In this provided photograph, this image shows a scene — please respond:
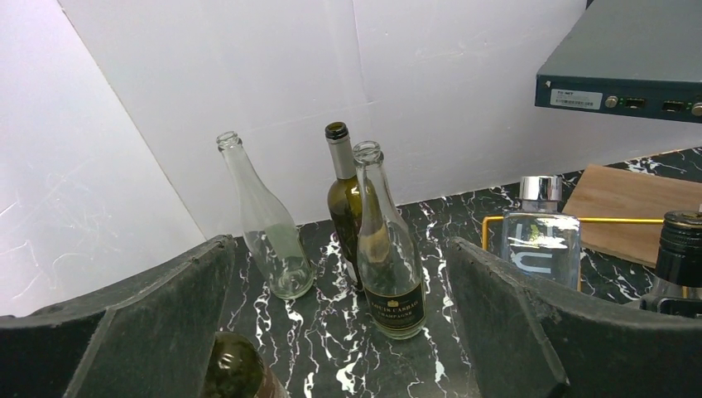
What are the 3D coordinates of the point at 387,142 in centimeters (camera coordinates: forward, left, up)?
(67.5, -8.2, 11.3)

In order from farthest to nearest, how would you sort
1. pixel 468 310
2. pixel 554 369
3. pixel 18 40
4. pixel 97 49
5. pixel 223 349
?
1. pixel 97 49
2. pixel 18 40
3. pixel 223 349
4. pixel 468 310
5. pixel 554 369

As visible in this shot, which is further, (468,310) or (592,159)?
(592,159)

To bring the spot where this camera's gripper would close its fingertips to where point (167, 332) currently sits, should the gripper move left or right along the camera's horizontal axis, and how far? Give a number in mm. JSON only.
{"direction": "left", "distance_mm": 45}

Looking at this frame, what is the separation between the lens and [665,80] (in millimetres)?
336

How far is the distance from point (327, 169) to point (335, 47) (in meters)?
0.225

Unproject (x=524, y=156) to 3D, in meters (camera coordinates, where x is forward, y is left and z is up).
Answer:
(0.704, -0.355, 0.091)

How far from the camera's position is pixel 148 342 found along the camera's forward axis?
0.086m

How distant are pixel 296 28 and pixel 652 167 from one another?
0.707m

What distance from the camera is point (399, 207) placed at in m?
0.747

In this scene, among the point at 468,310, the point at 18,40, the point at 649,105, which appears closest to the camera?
the point at 468,310

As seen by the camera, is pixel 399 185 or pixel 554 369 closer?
pixel 554 369

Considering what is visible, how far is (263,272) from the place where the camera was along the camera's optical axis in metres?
0.575

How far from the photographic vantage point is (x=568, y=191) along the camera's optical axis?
26.61 inches

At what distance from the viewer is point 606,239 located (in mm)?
558

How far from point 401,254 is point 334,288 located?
0.227m

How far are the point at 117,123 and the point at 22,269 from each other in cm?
28.2

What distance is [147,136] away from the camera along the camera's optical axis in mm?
649

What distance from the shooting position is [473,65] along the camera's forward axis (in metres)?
0.602

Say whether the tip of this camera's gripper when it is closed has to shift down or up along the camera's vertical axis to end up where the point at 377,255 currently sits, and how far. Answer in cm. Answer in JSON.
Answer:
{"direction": "down", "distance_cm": 4.5}

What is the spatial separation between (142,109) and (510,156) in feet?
2.256

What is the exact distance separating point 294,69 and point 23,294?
0.469 meters

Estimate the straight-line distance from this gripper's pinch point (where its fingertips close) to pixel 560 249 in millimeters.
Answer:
260

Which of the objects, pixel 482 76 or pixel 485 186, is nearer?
pixel 482 76

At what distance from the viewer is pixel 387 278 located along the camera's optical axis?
43.3cm

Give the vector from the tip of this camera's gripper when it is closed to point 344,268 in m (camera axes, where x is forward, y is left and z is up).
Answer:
(0.498, -0.003, -0.100)

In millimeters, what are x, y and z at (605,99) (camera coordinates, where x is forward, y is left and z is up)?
(377, -279, 109)
